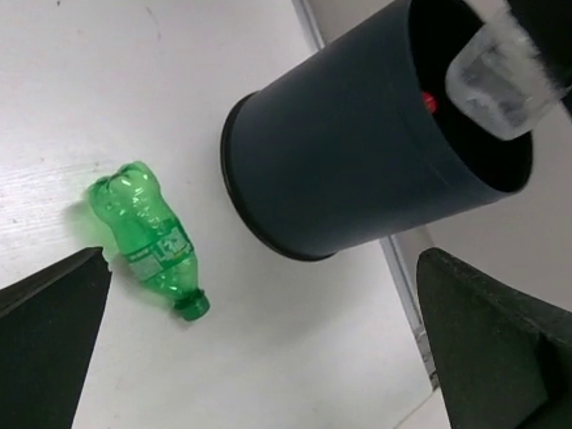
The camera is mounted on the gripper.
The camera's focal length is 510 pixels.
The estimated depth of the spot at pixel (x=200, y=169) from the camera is 57.1 cm.
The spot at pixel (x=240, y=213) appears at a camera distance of 59.0 cm.
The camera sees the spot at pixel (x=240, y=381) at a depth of 53.1 cm.
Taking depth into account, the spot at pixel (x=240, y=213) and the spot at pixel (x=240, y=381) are 18.3 cm apart.
